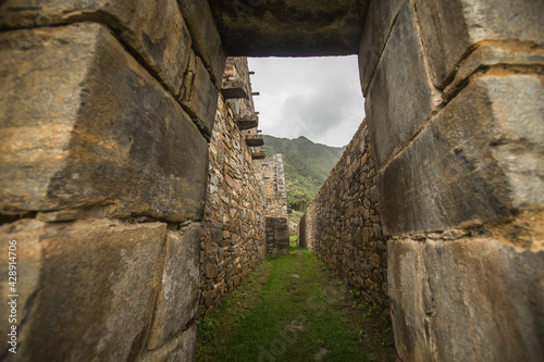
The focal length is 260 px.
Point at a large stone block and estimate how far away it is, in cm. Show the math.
Pixel: (177, 285)
Opposite edges: (162, 344), (192, 224)
Size in the image = sqrt((192 - 162)^2 + (344 - 224)^2) = 124 px
Actual size ≈ 60.0 cm
Depth = focal length * actual size / size in the image = 260 * 60.0 / 124 = 125.8 cm
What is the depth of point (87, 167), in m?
0.950
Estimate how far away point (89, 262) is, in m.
0.940
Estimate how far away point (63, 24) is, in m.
0.974
